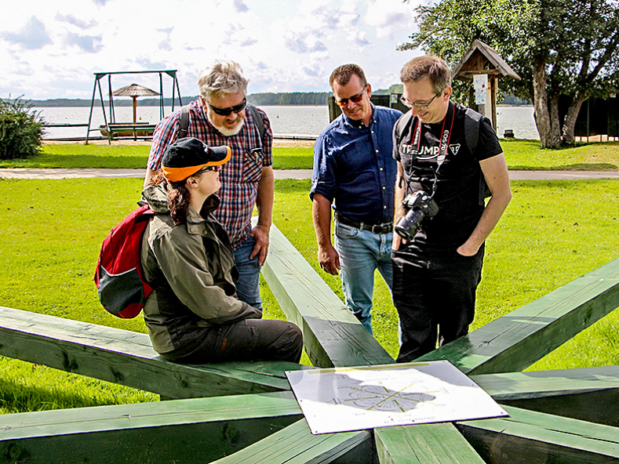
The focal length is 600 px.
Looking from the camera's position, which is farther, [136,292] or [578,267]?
[578,267]

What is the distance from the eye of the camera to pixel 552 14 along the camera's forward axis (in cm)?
1912

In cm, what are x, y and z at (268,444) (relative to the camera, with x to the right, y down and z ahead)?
(-13, 69, 195)

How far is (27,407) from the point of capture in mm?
3703

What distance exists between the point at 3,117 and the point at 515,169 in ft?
50.5

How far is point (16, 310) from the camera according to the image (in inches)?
129

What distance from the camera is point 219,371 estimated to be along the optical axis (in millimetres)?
2555

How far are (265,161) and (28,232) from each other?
6324mm

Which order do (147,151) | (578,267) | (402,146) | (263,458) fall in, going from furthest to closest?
(147,151)
(578,267)
(402,146)
(263,458)

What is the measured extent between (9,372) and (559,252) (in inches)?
238

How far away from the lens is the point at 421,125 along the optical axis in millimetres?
3078

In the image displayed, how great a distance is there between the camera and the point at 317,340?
2906 mm

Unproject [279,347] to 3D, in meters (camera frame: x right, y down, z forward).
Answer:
(-0.14, 0.53, 2.70)

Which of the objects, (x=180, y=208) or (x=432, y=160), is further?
(x=432, y=160)

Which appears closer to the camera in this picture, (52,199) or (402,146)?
(402,146)

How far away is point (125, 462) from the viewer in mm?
2133

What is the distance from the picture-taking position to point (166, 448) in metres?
2.13

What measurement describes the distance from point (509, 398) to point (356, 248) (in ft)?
5.15

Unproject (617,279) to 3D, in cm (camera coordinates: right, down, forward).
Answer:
(184, 28, 353)

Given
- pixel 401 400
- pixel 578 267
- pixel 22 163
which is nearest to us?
pixel 401 400

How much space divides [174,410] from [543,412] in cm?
144

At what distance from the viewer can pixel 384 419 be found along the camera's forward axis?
210 centimetres

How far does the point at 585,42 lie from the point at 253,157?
20.3m
